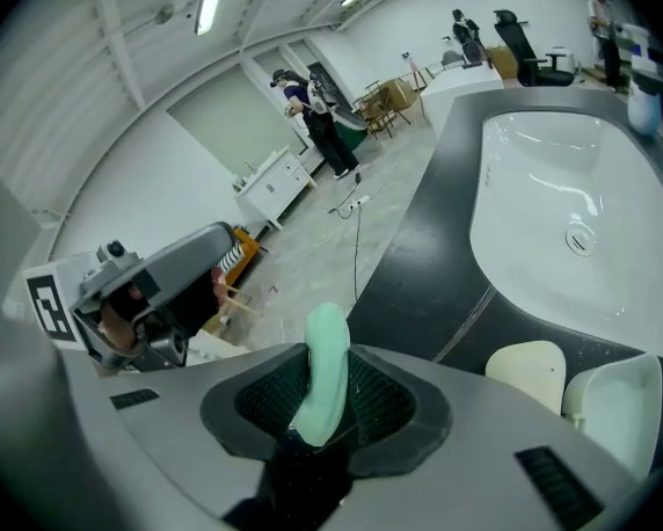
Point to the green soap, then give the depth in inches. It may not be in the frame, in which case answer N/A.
(327, 344), 4.1in
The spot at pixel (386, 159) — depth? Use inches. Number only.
76.2
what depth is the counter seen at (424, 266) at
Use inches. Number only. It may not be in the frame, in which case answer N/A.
6.4
